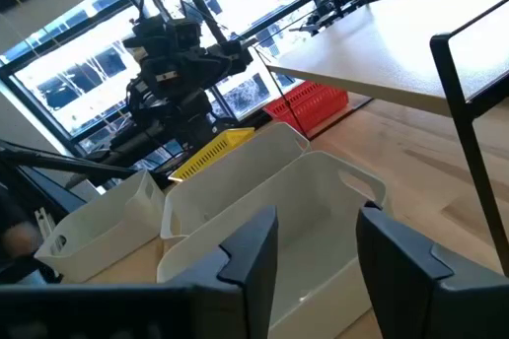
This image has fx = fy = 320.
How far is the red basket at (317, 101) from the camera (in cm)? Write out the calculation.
Real size ≈ 7.8 cm
Opposite edges: (297, 87), (319, 123)
Apparent size = √((319 - 297)² + (123 - 87)²) = 42 px
Depth = focal length · real size / apparent size = 320 · 7.8 / 42 = 59.4 cm
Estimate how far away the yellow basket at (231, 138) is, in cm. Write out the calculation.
Real size ≈ 16.3 cm
Opposite edges: (171, 178), (246, 128)
Apparent size = √((246 - 171)² + (178 - 128)²) = 90 px
Depth = focal length · real size / apparent size = 320 · 16.3 / 90 = 58.0 cm
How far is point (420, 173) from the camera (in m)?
0.356
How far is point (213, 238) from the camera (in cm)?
31.8
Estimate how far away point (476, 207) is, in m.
0.283
